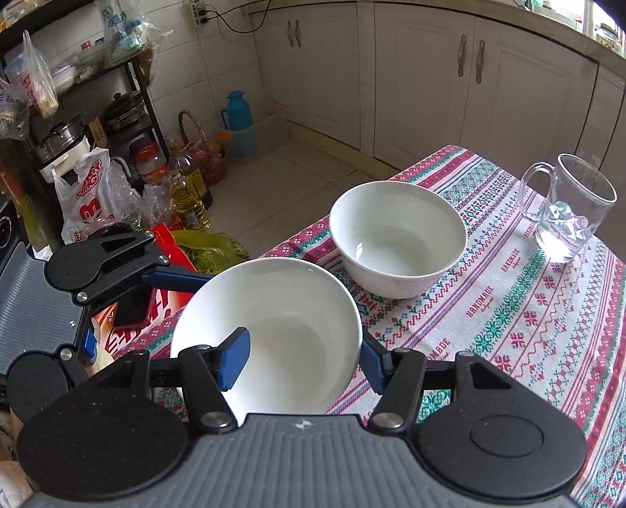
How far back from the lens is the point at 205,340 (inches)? 6.2 in.
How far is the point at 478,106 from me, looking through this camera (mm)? 668 mm.
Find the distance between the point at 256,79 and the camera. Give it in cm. 142.6 cm.
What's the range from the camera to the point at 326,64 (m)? 1.042 m.
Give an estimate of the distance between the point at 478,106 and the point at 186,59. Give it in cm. 136.1 cm.
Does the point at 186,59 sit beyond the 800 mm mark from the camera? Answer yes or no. Yes.
